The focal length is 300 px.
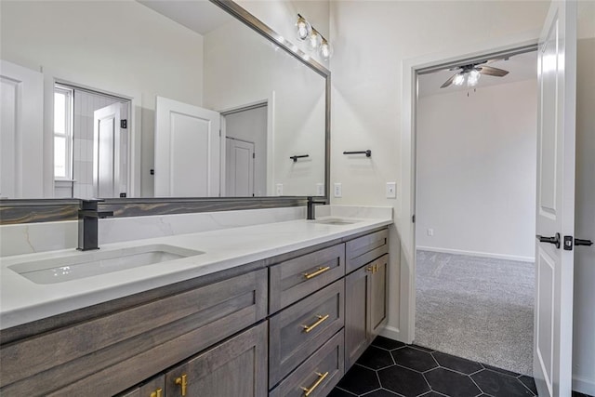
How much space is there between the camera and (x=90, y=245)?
1.04 meters

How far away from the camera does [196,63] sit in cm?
154

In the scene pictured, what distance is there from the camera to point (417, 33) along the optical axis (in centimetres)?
217

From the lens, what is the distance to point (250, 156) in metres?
1.94

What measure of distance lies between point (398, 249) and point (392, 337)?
66 cm

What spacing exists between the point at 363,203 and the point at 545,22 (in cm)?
148

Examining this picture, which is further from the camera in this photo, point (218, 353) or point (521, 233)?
point (521, 233)

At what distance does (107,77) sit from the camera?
3.91 ft

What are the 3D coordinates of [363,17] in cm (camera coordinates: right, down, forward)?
(52, -142, 238)

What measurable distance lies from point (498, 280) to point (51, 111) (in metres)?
4.38

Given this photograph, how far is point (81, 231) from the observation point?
1.05m

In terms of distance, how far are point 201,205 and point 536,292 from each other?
192cm

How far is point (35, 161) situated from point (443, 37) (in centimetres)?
238

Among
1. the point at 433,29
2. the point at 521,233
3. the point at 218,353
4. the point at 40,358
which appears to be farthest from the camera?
the point at 521,233

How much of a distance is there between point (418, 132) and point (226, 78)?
180 inches

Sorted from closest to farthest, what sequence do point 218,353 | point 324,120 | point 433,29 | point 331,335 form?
point 218,353 < point 331,335 < point 433,29 < point 324,120

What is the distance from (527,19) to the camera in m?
1.81

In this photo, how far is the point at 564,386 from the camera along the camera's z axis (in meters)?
1.16

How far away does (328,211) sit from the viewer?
2.49 m

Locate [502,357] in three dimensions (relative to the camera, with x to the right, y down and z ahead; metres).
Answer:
(1.35, 1.04, 1.99)

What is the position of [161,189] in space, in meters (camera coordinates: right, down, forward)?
(-0.63, -0.04, 1.40)

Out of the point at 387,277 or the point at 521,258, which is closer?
the point at 387,277
